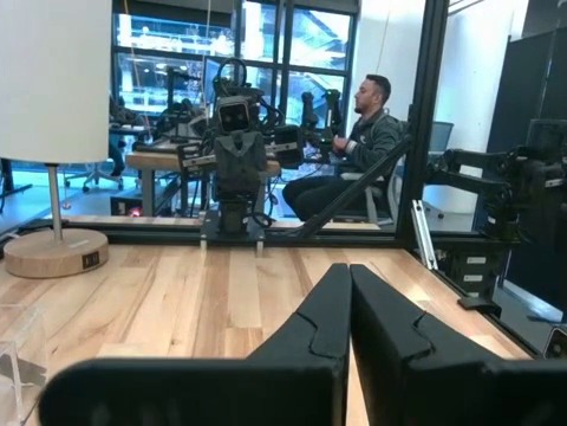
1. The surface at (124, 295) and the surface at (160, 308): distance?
2.6 inches
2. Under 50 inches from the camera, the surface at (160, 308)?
yes
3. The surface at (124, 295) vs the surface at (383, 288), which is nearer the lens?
the surface at (383, 288)
